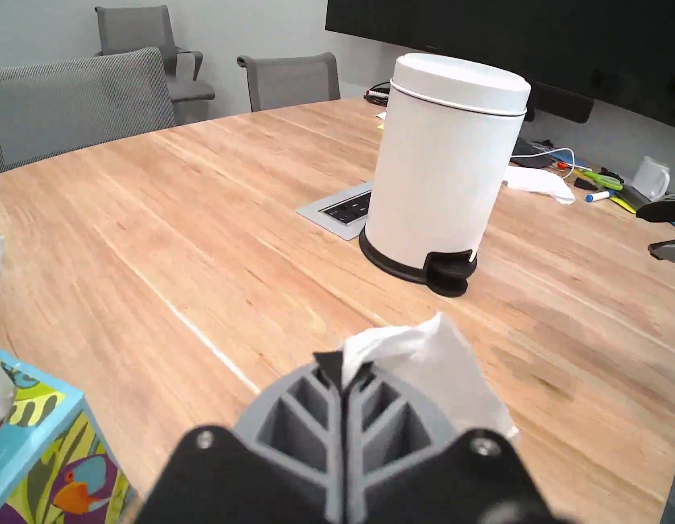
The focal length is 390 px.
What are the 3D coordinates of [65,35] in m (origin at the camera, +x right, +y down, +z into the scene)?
(-1.531, -1.265, 1.919)

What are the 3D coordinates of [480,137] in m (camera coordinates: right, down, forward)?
(0.159, -0.139, 0.421)

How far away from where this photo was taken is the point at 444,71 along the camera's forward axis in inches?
15.82

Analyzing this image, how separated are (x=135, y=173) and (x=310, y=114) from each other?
62.9 centimetres

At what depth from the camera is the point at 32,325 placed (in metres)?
0.39

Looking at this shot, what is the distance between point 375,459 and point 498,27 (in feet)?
4.34

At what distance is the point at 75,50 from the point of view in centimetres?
200.2

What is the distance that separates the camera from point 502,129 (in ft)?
1.39

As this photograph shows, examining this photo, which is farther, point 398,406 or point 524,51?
point 524,51

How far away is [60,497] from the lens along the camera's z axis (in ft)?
0.61

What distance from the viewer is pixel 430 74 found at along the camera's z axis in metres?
0.40

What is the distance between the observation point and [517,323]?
48.9cm

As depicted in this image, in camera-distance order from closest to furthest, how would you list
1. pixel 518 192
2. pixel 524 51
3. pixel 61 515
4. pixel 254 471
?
pixel 254 471 → pixel 61 515 → pixel 518 192 → pixel 524 51

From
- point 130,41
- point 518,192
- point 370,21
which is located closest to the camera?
point 518,192

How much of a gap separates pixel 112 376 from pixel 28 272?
22.1 cm

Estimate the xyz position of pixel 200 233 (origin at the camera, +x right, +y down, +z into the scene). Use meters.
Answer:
(-0.200, -0.042, 0.566)

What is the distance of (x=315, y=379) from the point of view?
10.6 centimetres

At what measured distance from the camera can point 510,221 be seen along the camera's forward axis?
73.0 cm

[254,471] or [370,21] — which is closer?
[254,471]

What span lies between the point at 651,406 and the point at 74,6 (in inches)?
111.56

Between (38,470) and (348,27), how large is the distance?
1.61 metres

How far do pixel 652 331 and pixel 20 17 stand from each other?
280.5cm

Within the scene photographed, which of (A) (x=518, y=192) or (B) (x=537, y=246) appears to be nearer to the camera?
(B) (x=537, y=246)
